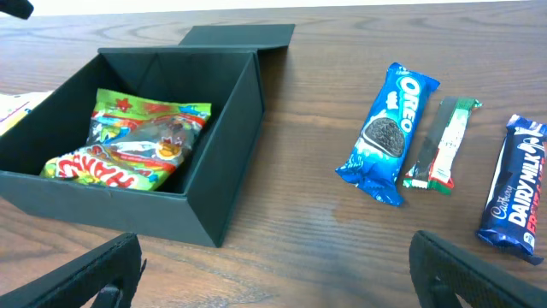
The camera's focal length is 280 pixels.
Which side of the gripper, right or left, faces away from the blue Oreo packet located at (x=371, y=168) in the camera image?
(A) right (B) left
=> (B) left
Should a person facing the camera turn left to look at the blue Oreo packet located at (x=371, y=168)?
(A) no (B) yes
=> (B) yes
